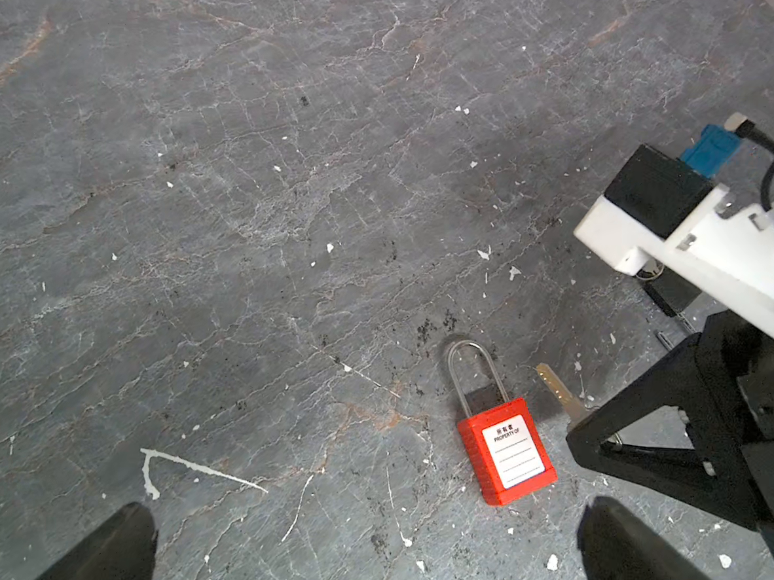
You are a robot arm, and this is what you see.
Pulling the brass-coloured blade at <562, 394> to centre it in the picture: is the leading edge its left or right side? Left
Hit the brass-coloured blade at <562, 394> from its left side, as seen in the image: would it move toward the picture's middle? No
